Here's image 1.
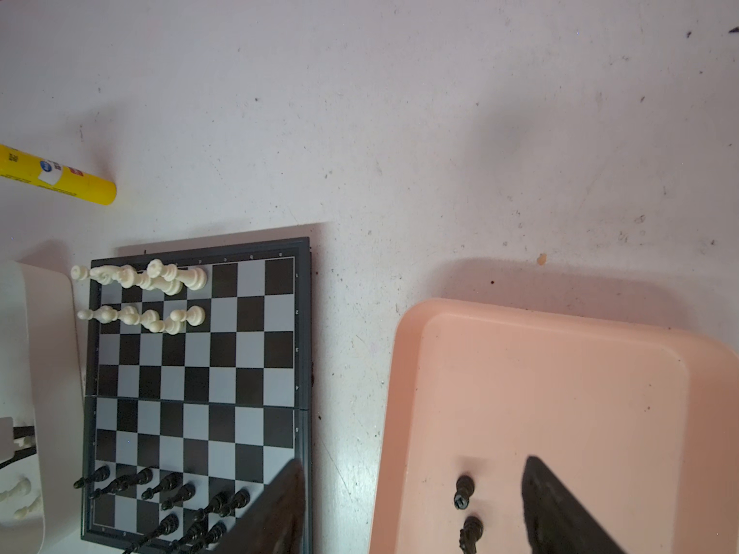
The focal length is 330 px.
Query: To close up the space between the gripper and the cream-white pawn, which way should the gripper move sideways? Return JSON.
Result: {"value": "left"}
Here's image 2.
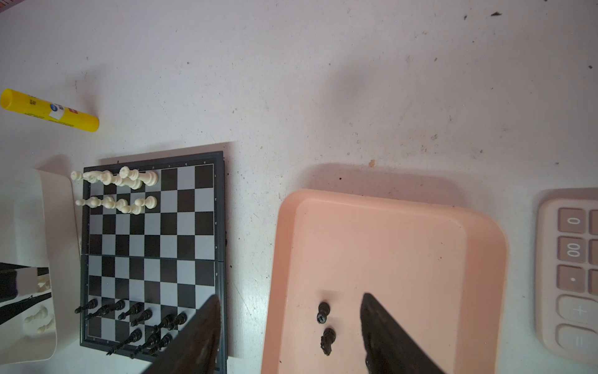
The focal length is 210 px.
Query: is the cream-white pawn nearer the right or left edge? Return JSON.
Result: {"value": "left"}
